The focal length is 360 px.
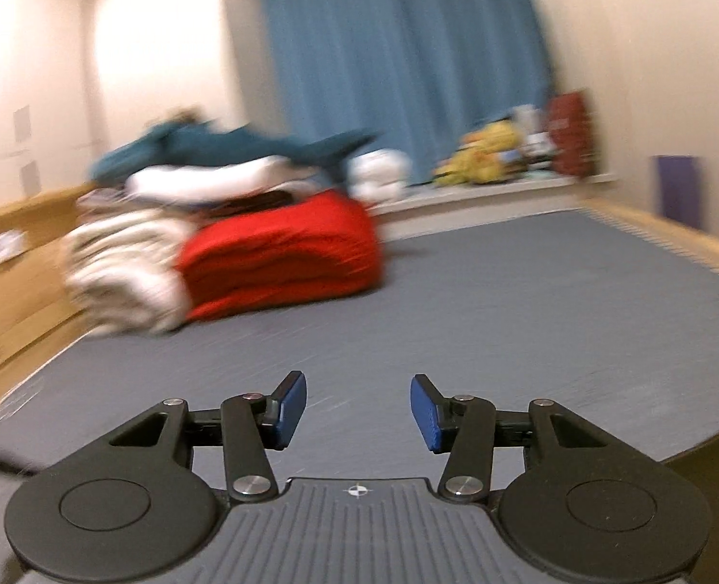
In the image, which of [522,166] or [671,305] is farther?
[522,166]

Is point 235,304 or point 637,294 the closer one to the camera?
point 637,294

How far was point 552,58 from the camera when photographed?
1.599m

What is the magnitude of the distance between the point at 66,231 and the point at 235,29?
120.4 cm

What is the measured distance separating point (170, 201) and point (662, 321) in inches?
51.02

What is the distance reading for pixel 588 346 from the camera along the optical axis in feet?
1.525

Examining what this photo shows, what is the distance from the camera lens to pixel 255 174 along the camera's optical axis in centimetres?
96.8

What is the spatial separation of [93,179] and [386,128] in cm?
156.0

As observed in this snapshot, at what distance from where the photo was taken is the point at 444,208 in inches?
55.06

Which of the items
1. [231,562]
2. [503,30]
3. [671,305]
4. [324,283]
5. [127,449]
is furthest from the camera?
[503,30]

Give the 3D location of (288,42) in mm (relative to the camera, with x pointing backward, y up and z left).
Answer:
(-1812, 1553, 445)

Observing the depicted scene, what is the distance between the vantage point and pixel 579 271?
0.738 metres

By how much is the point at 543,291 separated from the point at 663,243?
1.627ft

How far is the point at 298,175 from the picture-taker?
41.92 inches

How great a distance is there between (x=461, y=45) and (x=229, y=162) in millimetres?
1588

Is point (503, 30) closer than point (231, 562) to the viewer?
No

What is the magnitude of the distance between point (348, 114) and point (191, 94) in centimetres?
94.5

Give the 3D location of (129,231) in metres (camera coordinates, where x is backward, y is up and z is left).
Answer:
(-0.996, 0.201, 0.755)

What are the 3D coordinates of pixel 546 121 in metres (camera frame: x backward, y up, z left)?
(-1.370, 0.794, -0.865)

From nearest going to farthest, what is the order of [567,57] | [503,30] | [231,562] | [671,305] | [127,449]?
[231,562], [127,449], [671,305], [567,57], [503,30]

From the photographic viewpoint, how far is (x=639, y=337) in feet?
1.436

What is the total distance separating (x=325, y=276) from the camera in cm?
93.1

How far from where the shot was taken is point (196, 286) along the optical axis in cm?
98.9
